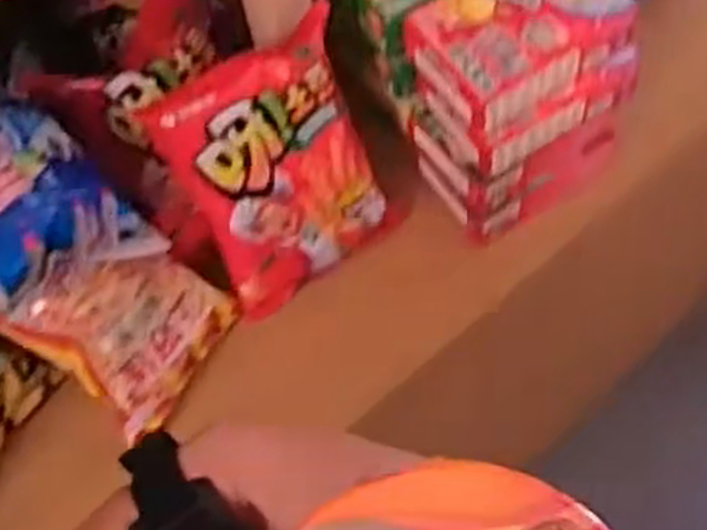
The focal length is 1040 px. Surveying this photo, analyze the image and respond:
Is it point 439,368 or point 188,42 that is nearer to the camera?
point 188,42

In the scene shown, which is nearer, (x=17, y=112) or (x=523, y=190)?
(x=17, y=112)

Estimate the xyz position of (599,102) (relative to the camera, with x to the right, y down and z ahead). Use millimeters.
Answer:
(180, -118, 752)

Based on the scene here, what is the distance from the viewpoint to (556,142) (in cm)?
77.1

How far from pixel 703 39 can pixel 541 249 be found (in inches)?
11.54

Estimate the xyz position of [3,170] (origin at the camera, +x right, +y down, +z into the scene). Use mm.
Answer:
(-208, -56, 659)

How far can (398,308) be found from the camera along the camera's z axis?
79.8 centimetres

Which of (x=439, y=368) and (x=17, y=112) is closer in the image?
(x=17, y=112)

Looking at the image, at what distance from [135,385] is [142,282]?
73 mm

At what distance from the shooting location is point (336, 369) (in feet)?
2.564

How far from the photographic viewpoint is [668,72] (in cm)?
95.4

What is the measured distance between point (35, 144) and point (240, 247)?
0.156m

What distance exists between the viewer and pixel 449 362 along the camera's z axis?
821 mm

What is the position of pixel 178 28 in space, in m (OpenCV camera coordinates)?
(-0.117, -0.160, 0.742)

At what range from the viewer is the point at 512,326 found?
89.0 cm

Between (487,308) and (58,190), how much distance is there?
33.0 centimetres

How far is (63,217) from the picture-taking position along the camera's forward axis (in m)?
0.682

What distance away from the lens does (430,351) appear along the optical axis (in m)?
0.804

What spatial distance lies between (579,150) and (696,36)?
25.2 cm

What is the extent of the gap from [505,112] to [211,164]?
0.661 ft

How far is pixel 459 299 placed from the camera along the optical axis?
31.75 inches
